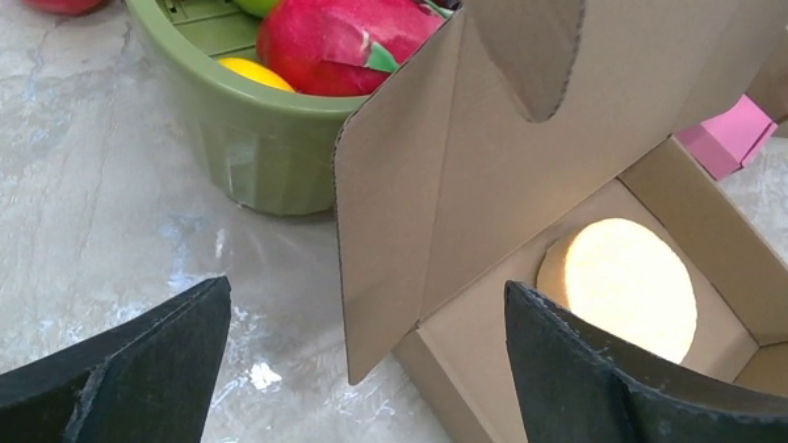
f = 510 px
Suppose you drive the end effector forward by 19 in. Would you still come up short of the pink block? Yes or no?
no
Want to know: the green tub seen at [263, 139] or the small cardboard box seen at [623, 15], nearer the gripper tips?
the green tub
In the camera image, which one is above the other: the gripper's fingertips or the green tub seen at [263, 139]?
the green tub seen at [263, 139]
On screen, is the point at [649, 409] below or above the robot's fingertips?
below
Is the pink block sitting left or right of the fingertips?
right
